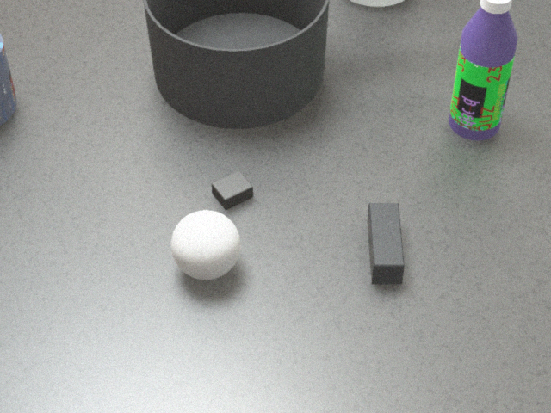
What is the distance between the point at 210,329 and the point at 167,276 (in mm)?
77

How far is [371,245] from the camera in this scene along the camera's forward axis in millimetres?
1116

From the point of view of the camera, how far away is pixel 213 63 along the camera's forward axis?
3.886 ft

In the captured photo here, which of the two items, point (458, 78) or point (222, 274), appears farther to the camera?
point (458, 78)

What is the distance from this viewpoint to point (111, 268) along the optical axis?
3.717 ft

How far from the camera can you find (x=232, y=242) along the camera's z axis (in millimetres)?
1087

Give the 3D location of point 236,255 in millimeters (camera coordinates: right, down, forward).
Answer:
(-37, 46, 1096)

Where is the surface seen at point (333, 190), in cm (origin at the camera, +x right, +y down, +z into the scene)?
(6.0, -1.7, 119.8)

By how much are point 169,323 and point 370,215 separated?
0.224m

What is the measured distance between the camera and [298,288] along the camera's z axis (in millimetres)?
1115

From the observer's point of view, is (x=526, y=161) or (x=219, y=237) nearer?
(x=219, y=237)

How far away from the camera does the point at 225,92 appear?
1215 millimetres

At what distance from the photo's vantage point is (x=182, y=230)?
42.77 inches

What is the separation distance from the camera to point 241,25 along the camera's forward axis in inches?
53.70

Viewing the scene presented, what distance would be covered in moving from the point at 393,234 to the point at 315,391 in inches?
7.06

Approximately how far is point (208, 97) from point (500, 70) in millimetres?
305

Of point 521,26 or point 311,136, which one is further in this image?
point 521,26
